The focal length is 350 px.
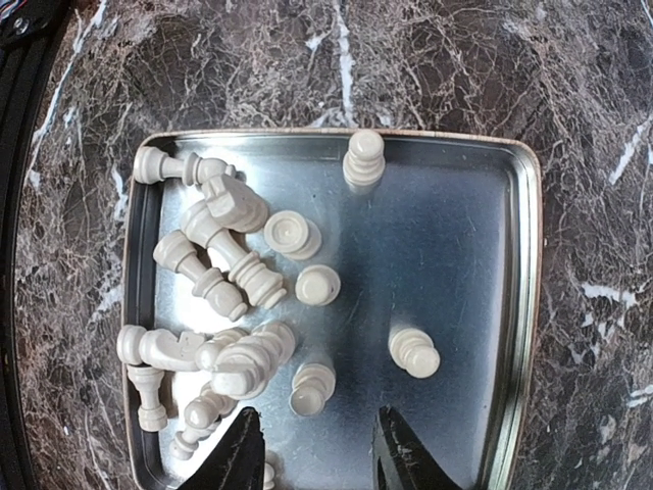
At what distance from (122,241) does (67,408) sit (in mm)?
102

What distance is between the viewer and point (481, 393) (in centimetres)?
12.5

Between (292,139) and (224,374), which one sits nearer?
(224,374)

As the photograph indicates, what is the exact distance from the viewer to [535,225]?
0.12 metres

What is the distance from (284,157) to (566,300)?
0.452ft

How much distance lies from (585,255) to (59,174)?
0.875 feet

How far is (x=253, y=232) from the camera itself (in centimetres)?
13.7

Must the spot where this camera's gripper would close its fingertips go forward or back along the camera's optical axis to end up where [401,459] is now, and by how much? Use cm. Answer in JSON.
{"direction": "back", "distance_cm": 2.7}

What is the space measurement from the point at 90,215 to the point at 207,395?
105 millimetres

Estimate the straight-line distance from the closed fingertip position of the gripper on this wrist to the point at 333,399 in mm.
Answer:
39

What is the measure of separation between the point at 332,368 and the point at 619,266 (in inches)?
5.66

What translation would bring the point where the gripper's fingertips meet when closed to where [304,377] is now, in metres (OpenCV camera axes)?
(-0.005, -0.002, 0.032)

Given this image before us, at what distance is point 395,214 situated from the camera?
5.30 inches

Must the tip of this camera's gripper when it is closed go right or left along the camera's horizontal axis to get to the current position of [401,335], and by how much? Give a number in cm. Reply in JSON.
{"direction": "right", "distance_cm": 3.1}

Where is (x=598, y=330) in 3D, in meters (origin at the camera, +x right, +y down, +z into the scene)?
(0.130, 0.039, 0.123)

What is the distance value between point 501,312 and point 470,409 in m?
0.04

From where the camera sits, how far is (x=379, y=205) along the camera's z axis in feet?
0.44

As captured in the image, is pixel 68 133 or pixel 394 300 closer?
pixel 394 300

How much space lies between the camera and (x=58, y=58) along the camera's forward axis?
162 mm

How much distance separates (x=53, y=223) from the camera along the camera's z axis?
151 mm

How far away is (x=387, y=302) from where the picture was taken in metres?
0.13

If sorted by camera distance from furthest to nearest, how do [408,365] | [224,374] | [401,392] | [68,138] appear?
[68,138] > [401,392] > [408,365] > [224,374]

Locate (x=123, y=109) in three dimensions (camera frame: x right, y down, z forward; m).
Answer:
(-0.099, -0.070, 0.152)

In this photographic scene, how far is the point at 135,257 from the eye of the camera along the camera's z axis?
134 millimetres

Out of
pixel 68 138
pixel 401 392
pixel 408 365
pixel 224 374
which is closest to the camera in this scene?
pixel 224 374

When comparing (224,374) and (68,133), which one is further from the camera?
(68,133)

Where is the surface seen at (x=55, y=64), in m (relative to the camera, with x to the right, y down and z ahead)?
(-0.170, -0.117, 0.162)
